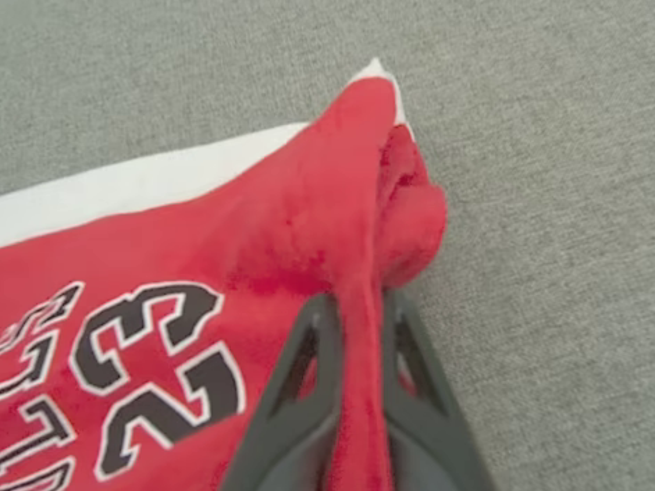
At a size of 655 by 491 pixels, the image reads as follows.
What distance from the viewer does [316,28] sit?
0.248m

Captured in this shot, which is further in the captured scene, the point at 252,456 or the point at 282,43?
the point at 282,43

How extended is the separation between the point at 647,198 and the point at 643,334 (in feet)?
0.131

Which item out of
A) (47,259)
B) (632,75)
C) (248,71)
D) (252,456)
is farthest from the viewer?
(248,71)

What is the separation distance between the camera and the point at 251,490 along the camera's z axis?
2.74 inches

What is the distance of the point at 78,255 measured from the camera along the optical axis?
0.169 m

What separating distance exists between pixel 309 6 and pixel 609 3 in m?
0.105

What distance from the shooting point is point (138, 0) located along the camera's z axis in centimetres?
29.2

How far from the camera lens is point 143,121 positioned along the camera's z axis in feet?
0.771

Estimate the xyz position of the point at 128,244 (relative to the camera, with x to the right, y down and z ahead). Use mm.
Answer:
(-48, 0, 167)

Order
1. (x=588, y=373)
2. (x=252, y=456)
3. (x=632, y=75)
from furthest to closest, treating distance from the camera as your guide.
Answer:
(x=632, y=75)
(x=588, y=373)
(x=252, y=456)

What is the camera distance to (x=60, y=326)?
0.149 metres

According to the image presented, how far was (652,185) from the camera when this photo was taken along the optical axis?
17.7 centimetres

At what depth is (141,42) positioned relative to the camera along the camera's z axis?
0.267 meters

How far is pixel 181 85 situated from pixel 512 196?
4.91 inches

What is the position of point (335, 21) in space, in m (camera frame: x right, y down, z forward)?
(0.003, -0.080, 0.248)

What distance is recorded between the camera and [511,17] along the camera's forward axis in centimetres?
22.9

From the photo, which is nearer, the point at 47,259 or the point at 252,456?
the point at 252,456

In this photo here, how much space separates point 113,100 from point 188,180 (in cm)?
7.4

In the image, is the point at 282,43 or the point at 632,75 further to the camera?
the point at 282,43

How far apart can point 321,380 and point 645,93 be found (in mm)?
158

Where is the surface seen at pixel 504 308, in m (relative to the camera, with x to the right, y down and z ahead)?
(0.043, 0.015, 0.165)

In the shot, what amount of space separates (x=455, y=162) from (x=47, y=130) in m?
0.145
